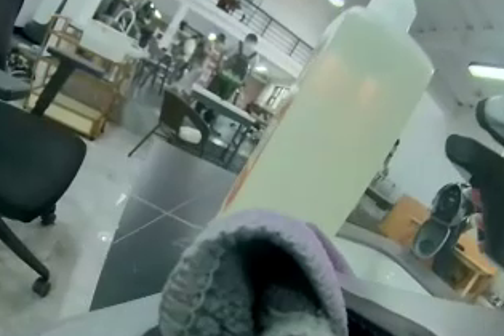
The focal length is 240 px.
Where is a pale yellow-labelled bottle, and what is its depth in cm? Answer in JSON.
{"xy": [311, 167], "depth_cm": 16.6}
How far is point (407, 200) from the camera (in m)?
3.94
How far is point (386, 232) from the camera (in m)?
3.89
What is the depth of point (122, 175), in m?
1.63
